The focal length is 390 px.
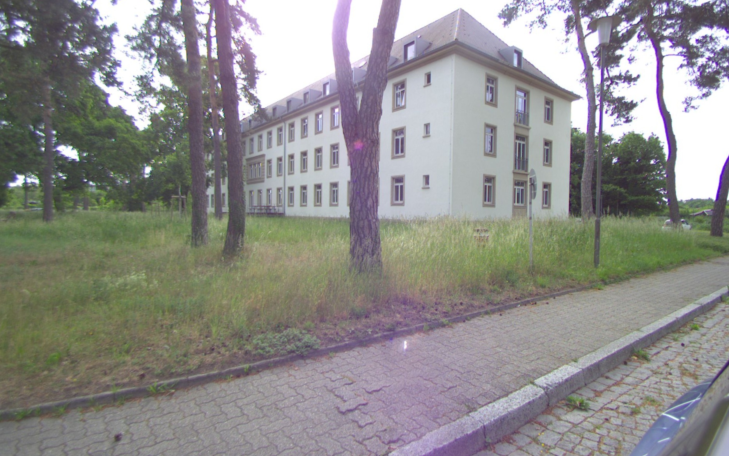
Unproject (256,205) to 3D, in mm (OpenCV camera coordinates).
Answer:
(-14478, -2871, 51527)

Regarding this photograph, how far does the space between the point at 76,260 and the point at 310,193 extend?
31.3 m

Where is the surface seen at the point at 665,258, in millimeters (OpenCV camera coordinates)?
(8166, 800, 10556)

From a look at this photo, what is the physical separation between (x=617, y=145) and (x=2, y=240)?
260 feet

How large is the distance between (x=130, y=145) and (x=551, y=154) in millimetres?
40603

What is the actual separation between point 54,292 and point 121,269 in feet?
8.62

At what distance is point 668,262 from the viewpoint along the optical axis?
1055cm

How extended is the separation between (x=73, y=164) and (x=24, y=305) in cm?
4419

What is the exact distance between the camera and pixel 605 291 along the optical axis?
280 inches

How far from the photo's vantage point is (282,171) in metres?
45.0

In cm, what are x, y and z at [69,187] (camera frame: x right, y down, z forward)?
(-3075, -405, 4017)

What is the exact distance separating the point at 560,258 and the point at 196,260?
8.18 m

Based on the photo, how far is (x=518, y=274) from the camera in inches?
276

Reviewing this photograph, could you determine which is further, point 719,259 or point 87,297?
point 719,259

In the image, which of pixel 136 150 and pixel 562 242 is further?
pixel 136 150

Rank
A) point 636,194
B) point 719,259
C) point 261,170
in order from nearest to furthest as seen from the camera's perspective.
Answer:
point 719,259
point 261,170
point 636,194

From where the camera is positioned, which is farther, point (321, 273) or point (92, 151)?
point (92, 151)

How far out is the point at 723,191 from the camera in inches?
784

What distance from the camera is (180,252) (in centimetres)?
940

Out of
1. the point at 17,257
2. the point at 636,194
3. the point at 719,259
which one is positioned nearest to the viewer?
the point at 17,257

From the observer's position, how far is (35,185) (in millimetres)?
34983

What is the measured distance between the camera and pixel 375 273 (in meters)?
5.34

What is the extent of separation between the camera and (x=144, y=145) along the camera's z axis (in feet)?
157
